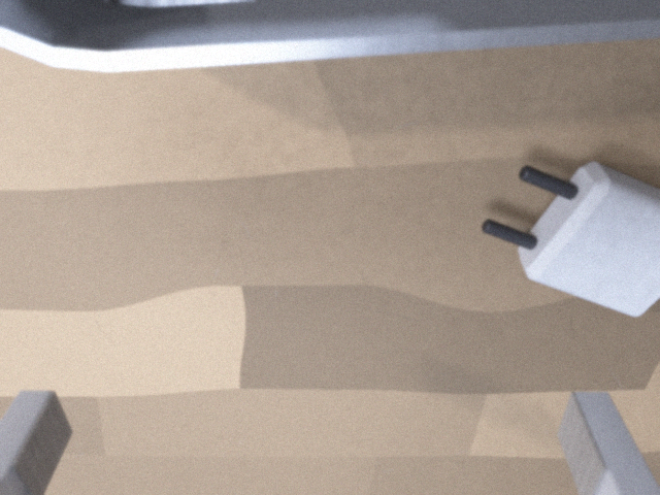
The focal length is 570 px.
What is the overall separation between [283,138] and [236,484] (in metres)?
0.18

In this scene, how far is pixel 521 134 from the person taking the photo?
0.16 meters

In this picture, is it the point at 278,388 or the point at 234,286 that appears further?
the point at 278,388

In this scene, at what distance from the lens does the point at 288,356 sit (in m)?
0.21

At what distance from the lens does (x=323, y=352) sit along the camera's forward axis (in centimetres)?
20.9

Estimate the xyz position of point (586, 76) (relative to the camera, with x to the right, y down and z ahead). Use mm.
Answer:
(66, -44, 147)

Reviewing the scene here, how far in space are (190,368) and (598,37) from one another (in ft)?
0.57

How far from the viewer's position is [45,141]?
15.9cm

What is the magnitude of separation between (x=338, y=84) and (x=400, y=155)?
0.03 m

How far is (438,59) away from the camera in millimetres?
144

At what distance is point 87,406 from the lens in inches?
9.02

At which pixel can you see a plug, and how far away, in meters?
[593,237], 0.157 meters

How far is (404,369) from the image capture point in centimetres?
21.4

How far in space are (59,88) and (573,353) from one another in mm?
189

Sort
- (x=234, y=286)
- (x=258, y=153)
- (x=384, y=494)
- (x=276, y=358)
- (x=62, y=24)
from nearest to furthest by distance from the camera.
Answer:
(x=62, y=24) → (x=258, y=153) → (x=234, y=286) → (x=276, y=358) → (x=384, y=494)

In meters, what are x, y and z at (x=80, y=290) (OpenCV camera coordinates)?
(-0.084, 0.014, 0.192)

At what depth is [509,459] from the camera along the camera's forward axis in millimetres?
248

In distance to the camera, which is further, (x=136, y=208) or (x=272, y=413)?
(x=272, y=413)
